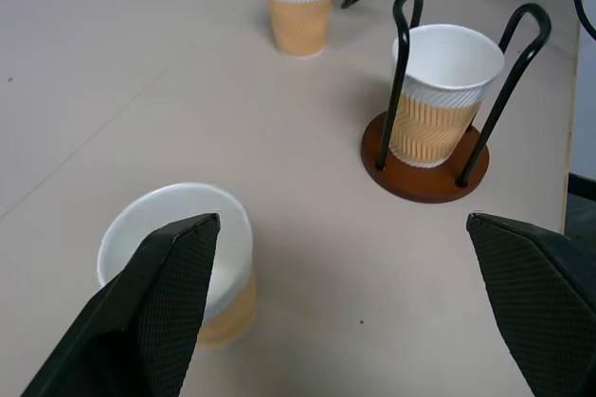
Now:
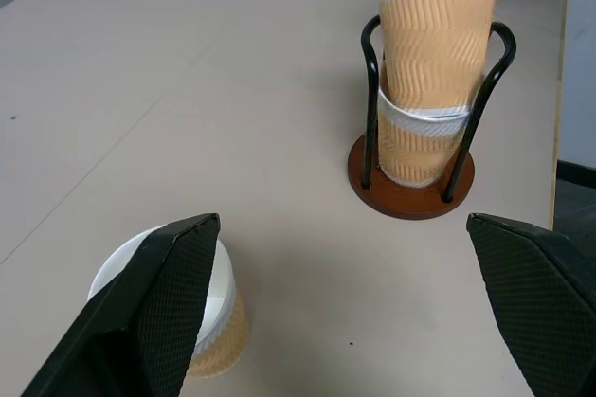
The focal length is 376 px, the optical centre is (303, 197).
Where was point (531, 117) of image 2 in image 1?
[545, 111]
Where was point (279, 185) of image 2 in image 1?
[289, 161]
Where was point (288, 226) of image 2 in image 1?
[298, 203]
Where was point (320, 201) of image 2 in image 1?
[332, 180]
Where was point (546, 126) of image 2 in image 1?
[560, 120]
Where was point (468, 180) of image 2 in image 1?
[483, 168]
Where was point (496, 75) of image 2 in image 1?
[531, 54]
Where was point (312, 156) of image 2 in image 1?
[324, 135]
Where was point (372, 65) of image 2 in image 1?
[404, 36]
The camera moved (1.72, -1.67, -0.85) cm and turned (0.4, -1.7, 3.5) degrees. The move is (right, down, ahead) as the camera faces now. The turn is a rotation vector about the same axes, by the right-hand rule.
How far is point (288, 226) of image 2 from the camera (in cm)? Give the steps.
Match in image 1: (298, 203)
Lens distortion: small
Without the rotation = (298, 203) rotated by (-0.4, 1.7, -3.5) degrees = (310, 206)
Parallax in x = 310 − 288 = 22 px
Pixels from centre = 310 − 303 = 7 px
Depth = (focal length × move right − pixels from centre × move ahead) / parallax = (376 × 1.72 − 7 × (-0.85)) / 22 = (646.72 − (-5.95)) / 22 = 652.67 / 22 = 29.7 cm
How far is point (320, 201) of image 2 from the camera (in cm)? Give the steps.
Match in image 1: (332, 180)
Lens distortion: small
Without the rotation = (332, 180) rotated by (-0.4, 1.7, -3.5) degrees = (342, 181)
Parallax in x = 342 − 320 = 22 px
Pixels from centre = 342 − 303 = 39 px
Depth = (focal length × move right − pixels from centre × move ahead) / parallax = (376 × 1.72 − 39 × (-0.85)) / 22 = (646.72 − (-33.15)) / 22 = 679.87 / 22 = 30.9 cm
